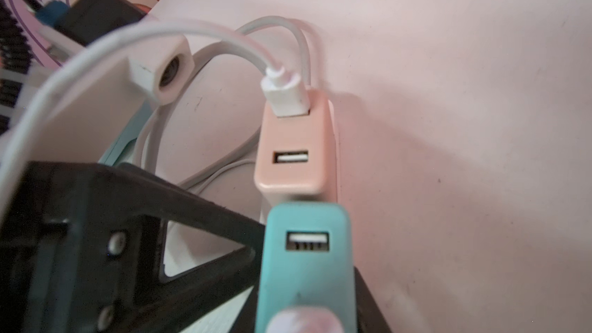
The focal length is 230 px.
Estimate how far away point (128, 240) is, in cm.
8.8
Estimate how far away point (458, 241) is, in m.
0.111
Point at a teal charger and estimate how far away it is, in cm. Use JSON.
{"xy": [307, 223], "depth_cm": 7.9}
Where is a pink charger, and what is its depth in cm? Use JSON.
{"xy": [292, 154], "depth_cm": 9.6}
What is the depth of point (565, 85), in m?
0.123
